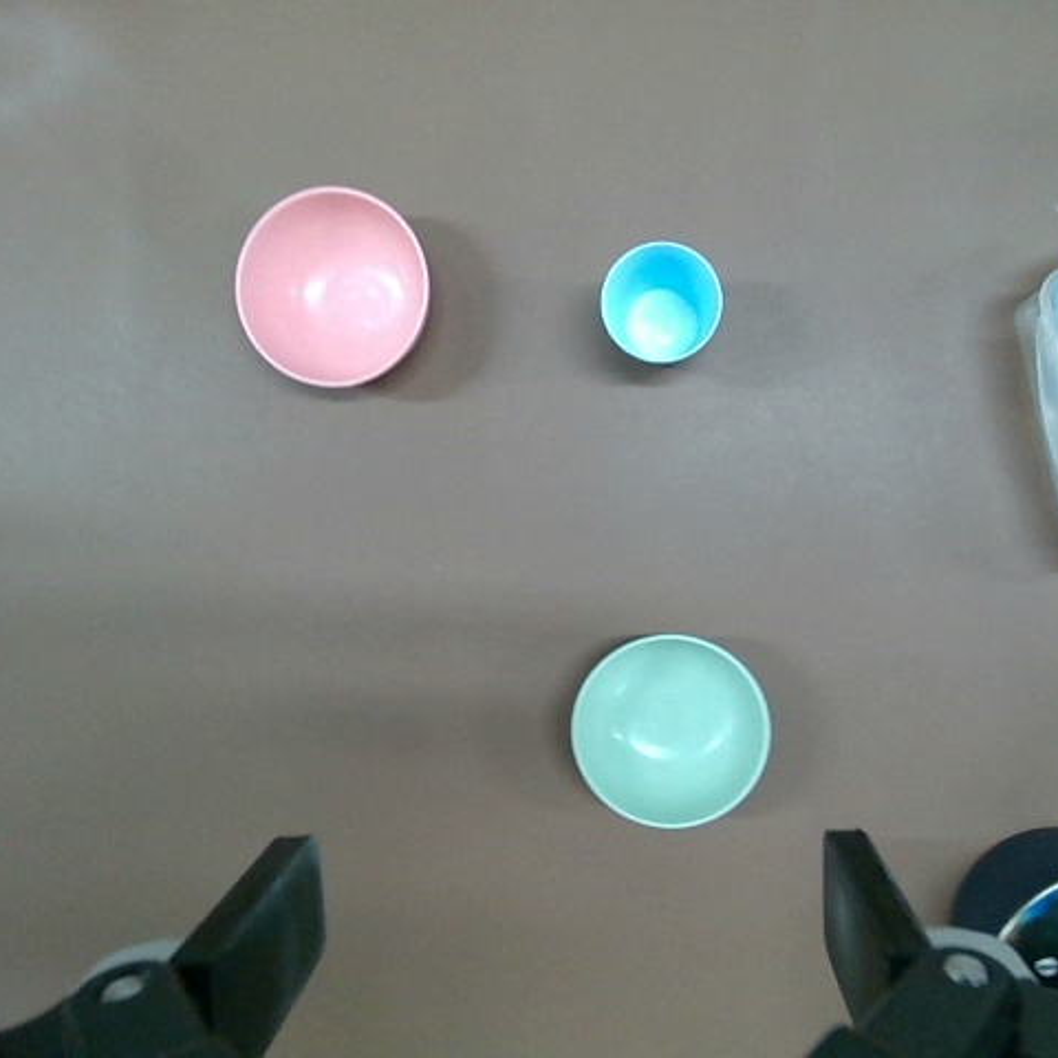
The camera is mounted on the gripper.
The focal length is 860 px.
Is the green bowl at (673, 732)'s width under 20 centimetres? Return JSON.

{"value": true}

I'm curious how wide the blue bowl at (662, 296) is. Give it in cm. Return JSON.

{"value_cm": 8.2}

